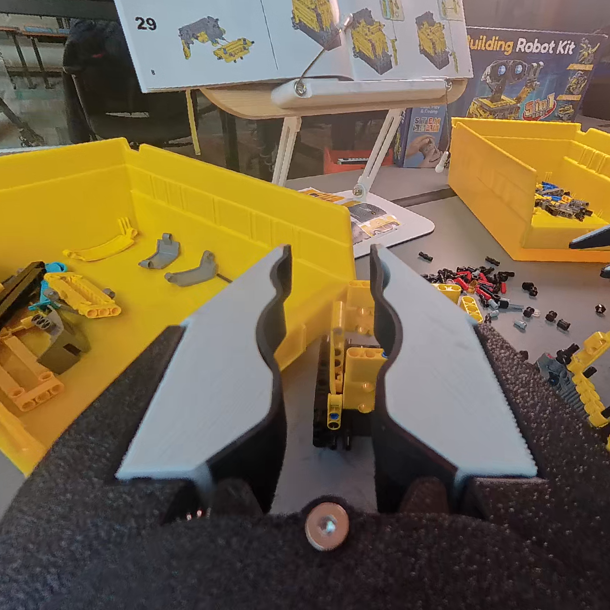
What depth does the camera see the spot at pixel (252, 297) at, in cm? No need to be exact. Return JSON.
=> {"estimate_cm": 11}
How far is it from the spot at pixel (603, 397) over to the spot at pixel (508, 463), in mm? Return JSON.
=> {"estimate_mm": 259}
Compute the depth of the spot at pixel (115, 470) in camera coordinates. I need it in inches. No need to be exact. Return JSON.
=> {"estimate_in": 3}
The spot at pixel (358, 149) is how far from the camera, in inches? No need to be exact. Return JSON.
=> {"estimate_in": 35}
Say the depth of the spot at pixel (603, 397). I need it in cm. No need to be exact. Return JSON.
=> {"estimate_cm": 25}
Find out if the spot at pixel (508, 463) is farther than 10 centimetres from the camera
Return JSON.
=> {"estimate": false}
